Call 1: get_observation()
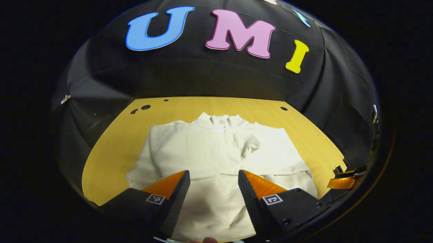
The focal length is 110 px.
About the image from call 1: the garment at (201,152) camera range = 242 millimetres
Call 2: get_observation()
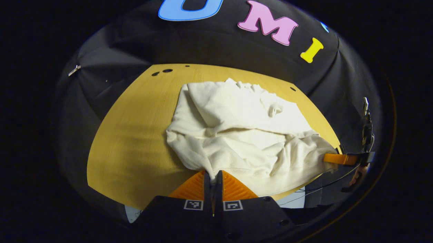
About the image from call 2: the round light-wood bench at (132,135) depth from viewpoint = 212 millimetres
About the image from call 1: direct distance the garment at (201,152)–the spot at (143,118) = 342 millimetres
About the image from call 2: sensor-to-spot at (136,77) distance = 482 millimetres
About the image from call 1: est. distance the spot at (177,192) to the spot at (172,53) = 558 millimetres
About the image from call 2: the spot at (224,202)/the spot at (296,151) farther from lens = the spot at (296,151)
